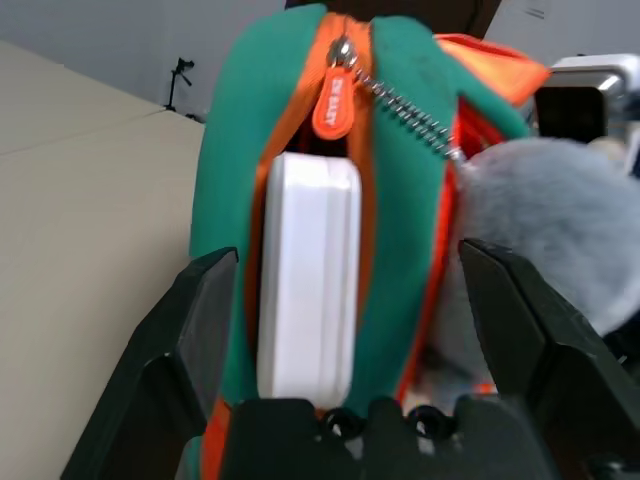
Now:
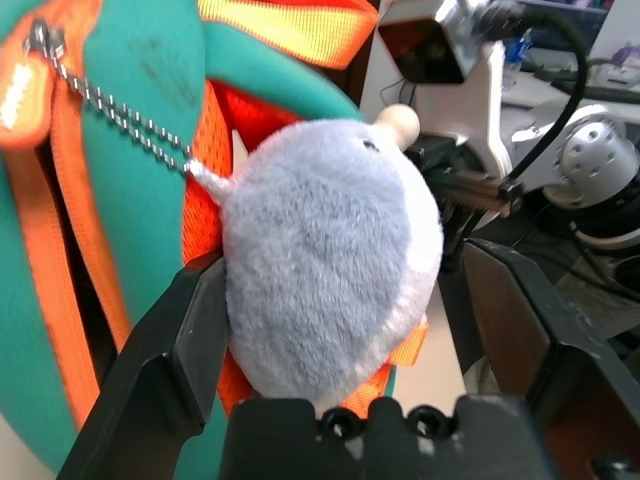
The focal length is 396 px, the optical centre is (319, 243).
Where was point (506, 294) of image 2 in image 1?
on the gripper
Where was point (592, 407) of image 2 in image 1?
on the gripper
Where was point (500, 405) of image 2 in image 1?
on the gripper
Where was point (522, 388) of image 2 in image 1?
on the gripper
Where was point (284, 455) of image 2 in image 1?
on the gripper
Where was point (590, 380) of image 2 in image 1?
on the gripper
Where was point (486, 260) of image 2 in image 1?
on the gripper
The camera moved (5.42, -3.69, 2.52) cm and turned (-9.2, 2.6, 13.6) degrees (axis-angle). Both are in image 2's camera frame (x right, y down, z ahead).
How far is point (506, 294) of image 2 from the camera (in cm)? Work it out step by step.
Same point in image 1: it moves with the camera, so can't triangulate
Depth ≈ 9.3 cm
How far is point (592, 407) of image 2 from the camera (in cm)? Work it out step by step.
Same point in image 1: it moves with the camera, so can't triangulate
Depth ≈ 6.7 cm
